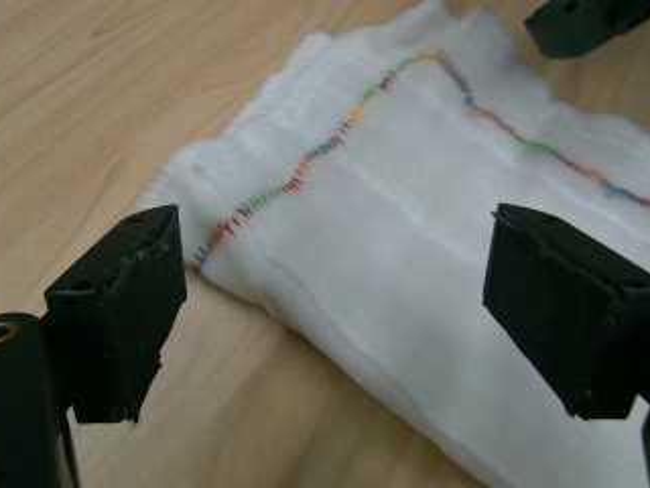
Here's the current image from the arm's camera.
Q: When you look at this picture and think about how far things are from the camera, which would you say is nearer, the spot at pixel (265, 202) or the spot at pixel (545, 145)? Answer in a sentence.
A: Pretty sure it's the spot at pixel (265, 202).
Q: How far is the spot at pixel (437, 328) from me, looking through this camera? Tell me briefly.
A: Around 5.5 inches.
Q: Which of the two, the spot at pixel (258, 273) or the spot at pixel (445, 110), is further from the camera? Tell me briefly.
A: The spot at pixel (445, 110), by depth.
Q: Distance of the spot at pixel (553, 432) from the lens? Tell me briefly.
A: Depth: 4.8 inches.
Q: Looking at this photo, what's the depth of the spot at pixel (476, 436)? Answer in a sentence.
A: It's about 4.9 inches away.
